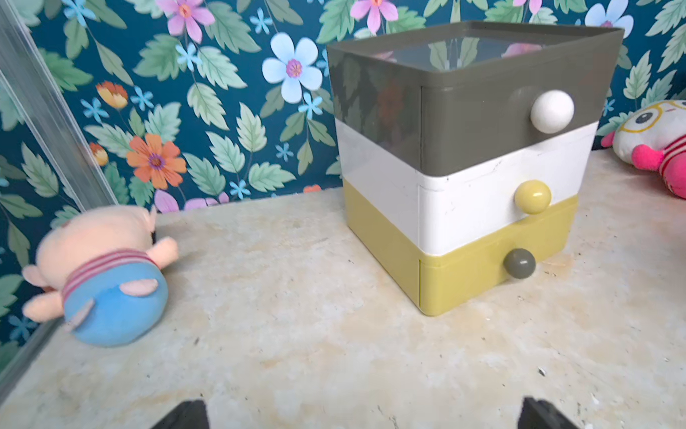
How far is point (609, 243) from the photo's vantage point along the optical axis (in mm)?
380

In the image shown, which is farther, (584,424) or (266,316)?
(266,316)

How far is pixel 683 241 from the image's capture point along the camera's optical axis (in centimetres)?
36.6

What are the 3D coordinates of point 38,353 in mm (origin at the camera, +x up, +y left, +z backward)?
(-137, 317, -372)

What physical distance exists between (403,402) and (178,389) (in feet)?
0.651

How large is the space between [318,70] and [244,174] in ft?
0.680

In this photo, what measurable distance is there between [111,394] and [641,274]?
1.764 ft

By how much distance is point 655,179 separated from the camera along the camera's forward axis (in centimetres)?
47.7

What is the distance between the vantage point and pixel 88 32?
49.1 centimetres

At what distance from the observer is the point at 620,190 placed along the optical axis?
47.0 centimetres

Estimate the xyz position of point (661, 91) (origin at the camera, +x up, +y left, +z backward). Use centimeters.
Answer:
(20.1, -55.9, -55.0)

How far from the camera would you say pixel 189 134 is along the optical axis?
1.848 feet

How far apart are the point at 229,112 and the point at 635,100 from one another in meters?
0.692

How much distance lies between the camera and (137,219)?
420mm

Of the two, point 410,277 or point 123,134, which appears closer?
point 410,277

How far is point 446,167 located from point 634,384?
0.224 metres

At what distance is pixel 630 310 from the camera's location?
11.85 inches

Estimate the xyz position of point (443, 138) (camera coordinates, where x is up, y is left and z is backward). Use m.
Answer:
(0.049, -0.071, -0.233)

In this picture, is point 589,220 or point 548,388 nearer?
point 548,388

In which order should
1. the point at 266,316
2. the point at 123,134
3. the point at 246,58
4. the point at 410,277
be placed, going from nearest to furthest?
the point at 410,277 → the point at 266,316 → the point at 246,58 → the point at 123,134

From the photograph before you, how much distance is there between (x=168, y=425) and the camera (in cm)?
8.5

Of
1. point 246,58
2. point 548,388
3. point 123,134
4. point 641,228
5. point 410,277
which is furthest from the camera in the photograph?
point 123,134

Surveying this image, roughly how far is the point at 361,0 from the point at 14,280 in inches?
22.33
